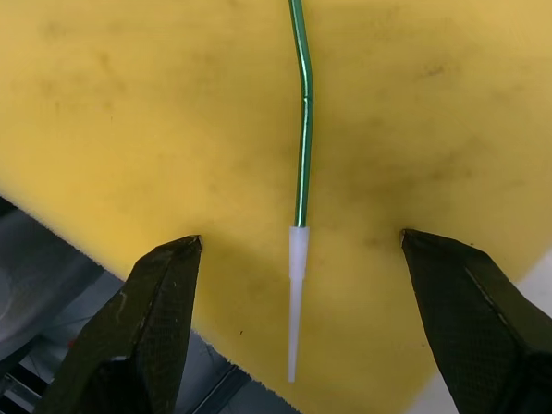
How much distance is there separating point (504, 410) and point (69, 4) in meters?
0.138

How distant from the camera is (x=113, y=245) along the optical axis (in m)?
0.106

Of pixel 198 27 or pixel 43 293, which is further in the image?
pixel 43 293

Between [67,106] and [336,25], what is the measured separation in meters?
0.079

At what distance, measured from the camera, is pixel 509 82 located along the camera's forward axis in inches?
3.88

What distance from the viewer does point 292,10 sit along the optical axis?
0.315ft

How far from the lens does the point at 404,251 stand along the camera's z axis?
0.332 ft

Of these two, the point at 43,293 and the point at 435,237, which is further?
the point at 43,293

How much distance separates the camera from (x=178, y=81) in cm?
10.0

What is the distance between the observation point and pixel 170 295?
0.076m

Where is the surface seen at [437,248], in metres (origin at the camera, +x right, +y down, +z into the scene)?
(0.039, 0.010, 0.087)

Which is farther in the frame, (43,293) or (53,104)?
(43,293)

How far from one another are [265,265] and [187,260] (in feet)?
0.079

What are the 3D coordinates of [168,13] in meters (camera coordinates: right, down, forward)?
(-0.029, -0.053, 0.098)

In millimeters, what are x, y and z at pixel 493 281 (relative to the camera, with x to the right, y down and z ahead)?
(42, 14, 70)

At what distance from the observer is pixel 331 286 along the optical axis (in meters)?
0.105

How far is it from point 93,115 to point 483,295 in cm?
10.6

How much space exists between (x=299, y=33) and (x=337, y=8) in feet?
0.040

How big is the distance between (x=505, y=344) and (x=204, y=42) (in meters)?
0.097

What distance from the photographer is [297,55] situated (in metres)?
0.098

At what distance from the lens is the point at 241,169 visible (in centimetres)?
10.2
